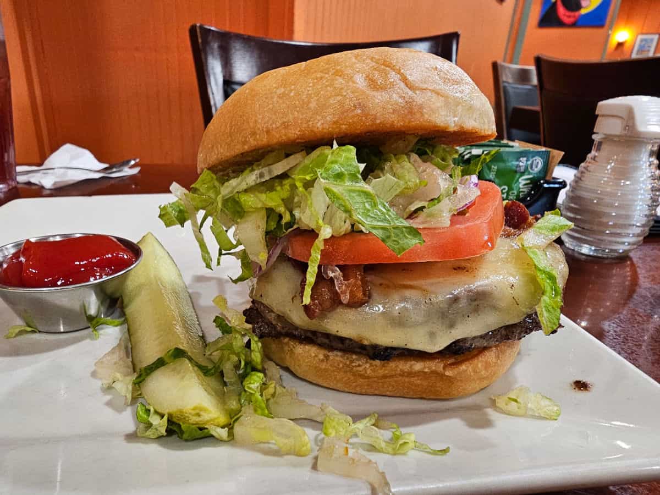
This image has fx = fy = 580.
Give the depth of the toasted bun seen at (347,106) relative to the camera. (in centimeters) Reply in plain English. From the lens, the toasted bun seen at (347,106) is about 19.2 centimeters away.
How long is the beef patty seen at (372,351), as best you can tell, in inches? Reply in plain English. At full length, the beef patty seen at (372,351) measures close to 4.1 inches.
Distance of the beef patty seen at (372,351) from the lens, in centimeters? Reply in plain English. The beef patty seen at (372,351) lies at roughly 20.5 centimeters from the camera.
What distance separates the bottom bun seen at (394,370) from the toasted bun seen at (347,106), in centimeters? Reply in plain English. distance from the bottom bun seen at (394,370) to the toasted bun seen at (347,106) is roughly 9.4 centimeters
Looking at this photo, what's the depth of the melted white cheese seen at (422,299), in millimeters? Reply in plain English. Seen from the camera, the melted white cheese seen at (422,299) lies at a depth of 201 millimeters.
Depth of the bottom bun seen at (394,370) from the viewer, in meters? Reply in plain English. Along the camera's viewing axis, the bottom bun seen at (394,370) is 0.208 meters out.
